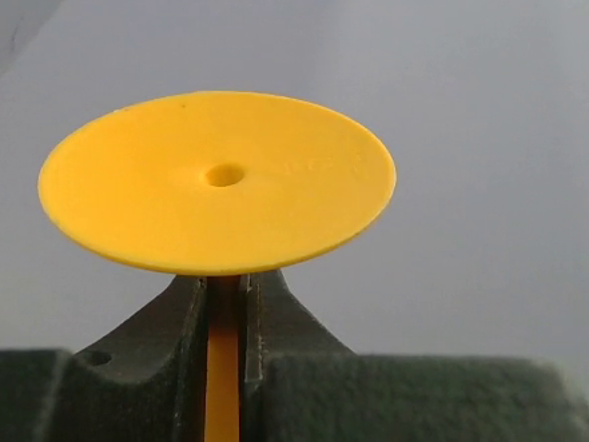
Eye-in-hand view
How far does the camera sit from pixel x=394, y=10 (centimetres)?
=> 61.2 centimetres
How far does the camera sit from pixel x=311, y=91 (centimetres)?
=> 63.9 centimetres
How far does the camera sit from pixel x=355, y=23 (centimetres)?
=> 62.3 centimetres
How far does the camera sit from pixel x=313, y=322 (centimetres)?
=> 9.3 centimetres
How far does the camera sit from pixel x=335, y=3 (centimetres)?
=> 62.6 centimetres
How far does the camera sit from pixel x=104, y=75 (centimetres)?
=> 69.7 centimetres
